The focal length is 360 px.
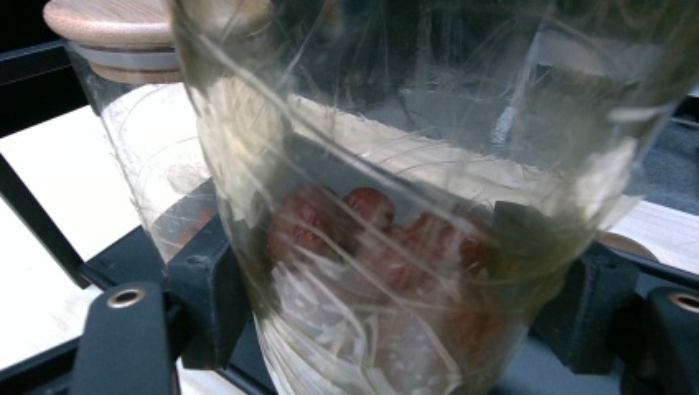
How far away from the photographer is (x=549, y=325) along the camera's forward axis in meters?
0.078

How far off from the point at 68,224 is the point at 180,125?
21.9 cm

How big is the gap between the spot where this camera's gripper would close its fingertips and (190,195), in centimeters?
7.2

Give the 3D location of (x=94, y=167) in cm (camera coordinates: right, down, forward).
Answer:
(-23.5, -2.8, 32.9)

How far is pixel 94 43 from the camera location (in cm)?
10.4

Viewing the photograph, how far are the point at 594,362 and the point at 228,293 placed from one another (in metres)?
0.075

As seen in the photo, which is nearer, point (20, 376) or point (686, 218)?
point (20, 376)

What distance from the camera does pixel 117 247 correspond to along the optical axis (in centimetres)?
24.1

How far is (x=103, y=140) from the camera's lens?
0.365 metres

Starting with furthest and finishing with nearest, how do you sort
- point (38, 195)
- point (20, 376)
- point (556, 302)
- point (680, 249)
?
point (38, 195), point (680, 249), point (556, 302), point (20, 376)

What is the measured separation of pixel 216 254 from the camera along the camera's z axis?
0.072m

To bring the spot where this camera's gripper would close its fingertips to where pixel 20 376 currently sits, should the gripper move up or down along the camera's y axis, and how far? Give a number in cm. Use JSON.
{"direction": "down", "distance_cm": 2.2}

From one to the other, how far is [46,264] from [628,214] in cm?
44.5

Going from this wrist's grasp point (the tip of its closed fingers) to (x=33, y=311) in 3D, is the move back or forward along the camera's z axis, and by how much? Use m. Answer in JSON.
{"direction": "forward", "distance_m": 0.104}

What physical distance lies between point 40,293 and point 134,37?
0.213 metres

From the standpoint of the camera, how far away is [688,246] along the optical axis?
0.898 feet

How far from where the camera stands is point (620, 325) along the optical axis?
0.067m

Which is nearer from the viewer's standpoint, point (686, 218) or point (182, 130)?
point (182, 130)

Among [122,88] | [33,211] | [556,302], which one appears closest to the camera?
[556,302]

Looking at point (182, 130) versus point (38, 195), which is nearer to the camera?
point (182, 130)

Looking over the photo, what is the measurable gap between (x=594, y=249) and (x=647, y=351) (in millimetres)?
20

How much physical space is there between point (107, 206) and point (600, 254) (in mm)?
328

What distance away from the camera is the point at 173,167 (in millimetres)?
133

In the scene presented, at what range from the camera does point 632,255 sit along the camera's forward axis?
0.243m

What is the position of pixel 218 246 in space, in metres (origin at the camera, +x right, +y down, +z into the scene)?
(-0.027, 0.010, 0.075)

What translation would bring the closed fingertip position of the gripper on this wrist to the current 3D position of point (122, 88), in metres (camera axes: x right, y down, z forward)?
(-0.082, -0.042, 0.002)

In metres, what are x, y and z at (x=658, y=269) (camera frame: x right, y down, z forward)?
(0.206, 0.048, 0.237)
